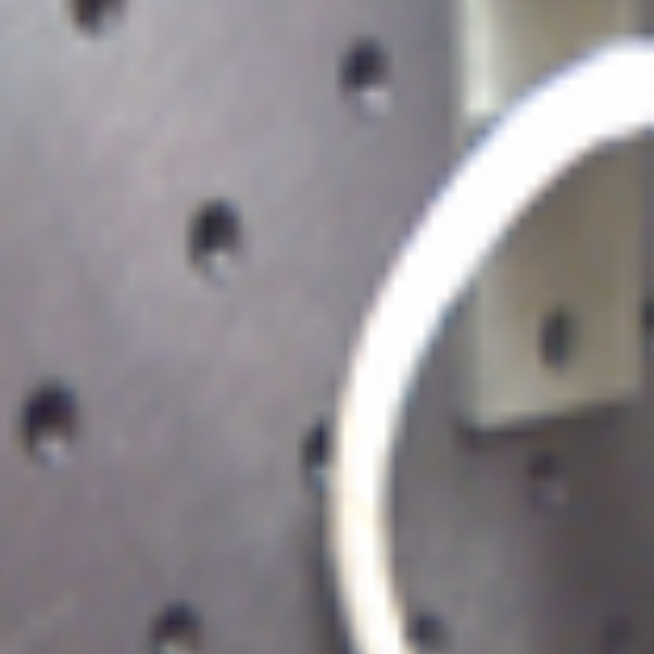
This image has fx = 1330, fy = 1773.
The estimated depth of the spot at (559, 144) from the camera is 144 millimeters.
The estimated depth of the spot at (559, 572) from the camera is 179 millimeters.
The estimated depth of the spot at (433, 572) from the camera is 168 millimeters.
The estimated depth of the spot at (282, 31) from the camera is 152 millimeters.
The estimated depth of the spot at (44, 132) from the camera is 138 millimeters.
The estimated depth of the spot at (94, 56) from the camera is 140 millimeters.
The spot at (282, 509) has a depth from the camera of 156 millimeters.
